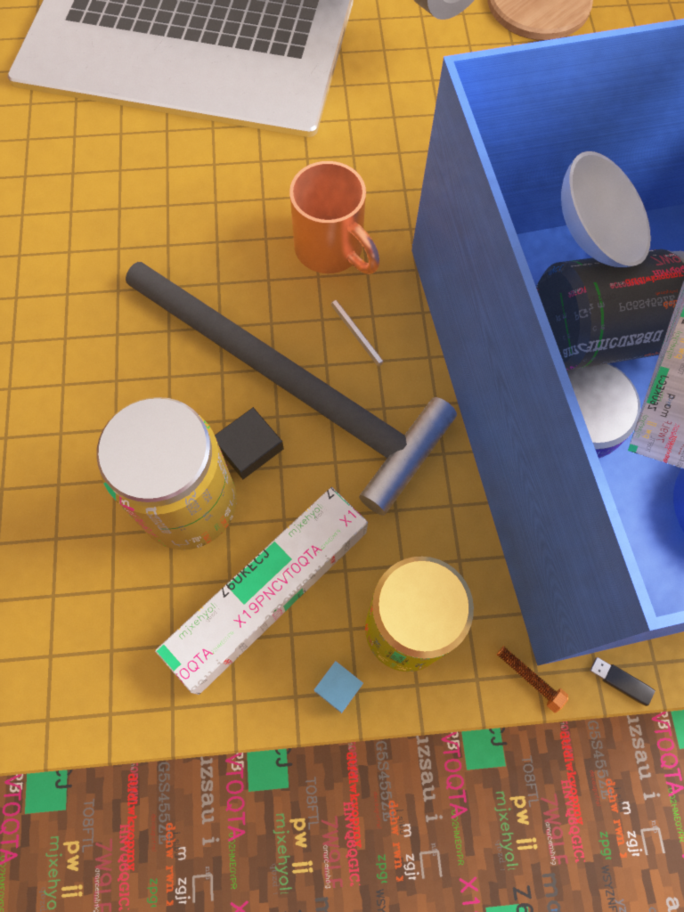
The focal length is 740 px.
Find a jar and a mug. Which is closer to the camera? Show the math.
Jar: pixel (611, 307), depth ≈ 56.5 cm
Mug: pixel (330, 201), depth ≈ 70.5 cm
Depths: 56.5 < 70.5
Answer: jar
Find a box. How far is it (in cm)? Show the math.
Pixel: (262, 591)
Edges: (175, 673), (353, 508)
Apparent size = √((353 − 175)² + (673 − 508)²) = 243 px
True size ≈ 18.2 cm
Distance = focal length × true size / apparent size = 740 × 18.2 / 243 = 55.4 cm
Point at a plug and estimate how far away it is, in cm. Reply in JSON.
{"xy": [622, 681], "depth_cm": 57.1}
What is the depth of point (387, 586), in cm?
48.0
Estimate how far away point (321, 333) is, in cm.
68.4
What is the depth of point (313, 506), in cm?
58.8
